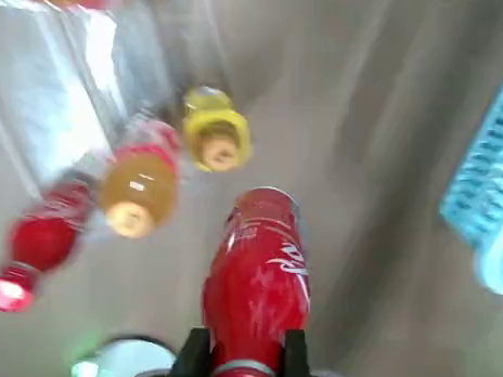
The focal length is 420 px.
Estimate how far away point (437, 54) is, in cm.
59.4
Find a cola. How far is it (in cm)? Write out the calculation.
Location: (256, 285)
Edge pixels: (205, 325), (301, 330)
Size in the image = sqrt((301 - 205)^2 + (330 - 325)^2) = 96 px
Actual size ≈ 3.5 cm
Distance from the camera = focal length * actual size / size in the image = 420 * 3.5 / 96 = 15.3 cm
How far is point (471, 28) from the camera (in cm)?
58.7
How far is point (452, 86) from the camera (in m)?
0.617
